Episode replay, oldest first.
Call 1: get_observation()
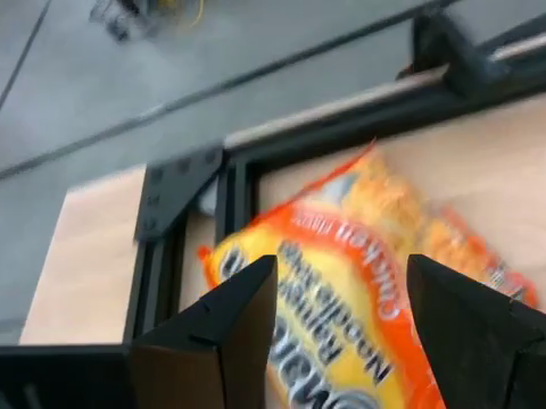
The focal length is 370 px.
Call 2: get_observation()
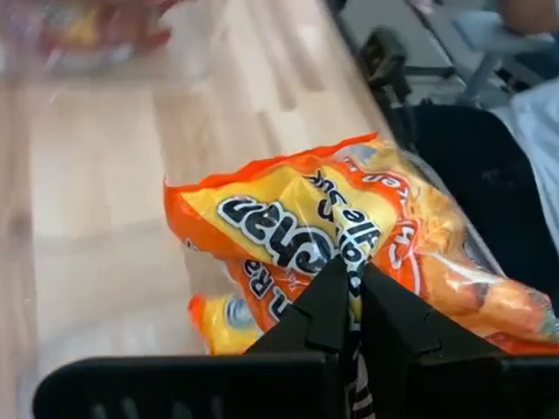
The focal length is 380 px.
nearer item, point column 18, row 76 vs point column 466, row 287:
Point column 466, row 287
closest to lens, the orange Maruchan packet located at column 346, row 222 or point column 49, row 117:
The orange Maruchan packet located at column 346, row 222
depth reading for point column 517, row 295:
4.4 inches
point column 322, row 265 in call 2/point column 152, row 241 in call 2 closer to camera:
Point column 322, row 265 in call 2
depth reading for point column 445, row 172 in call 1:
8.1 inches
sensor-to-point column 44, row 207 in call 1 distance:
69.5 inches
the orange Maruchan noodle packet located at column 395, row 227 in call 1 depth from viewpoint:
6.5 inches
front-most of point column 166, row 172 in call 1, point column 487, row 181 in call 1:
Point column 487, row 181 in call 1
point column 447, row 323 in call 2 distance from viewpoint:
2.6 inches
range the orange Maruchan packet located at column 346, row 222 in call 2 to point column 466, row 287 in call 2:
1.7 inches
